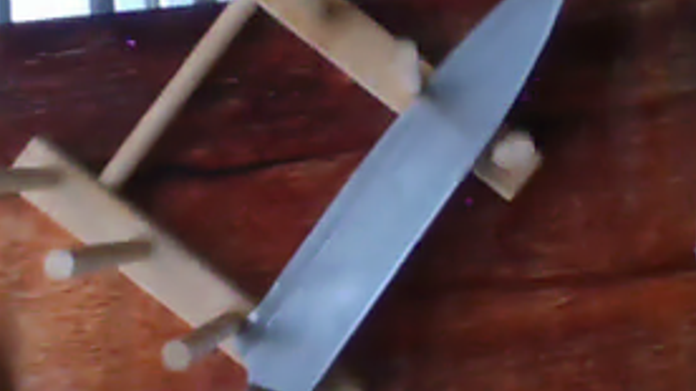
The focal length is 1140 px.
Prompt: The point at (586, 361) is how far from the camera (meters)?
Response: It's about 0.437 m away.

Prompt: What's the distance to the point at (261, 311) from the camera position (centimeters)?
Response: Somewhere near 42.7 cm.

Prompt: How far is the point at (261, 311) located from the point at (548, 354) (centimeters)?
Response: Roughly 11.2 cm.

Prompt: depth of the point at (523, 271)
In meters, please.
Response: I'd say 0.439 m.

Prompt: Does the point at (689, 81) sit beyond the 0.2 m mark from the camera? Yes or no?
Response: yes

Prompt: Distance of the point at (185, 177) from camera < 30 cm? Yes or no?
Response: no

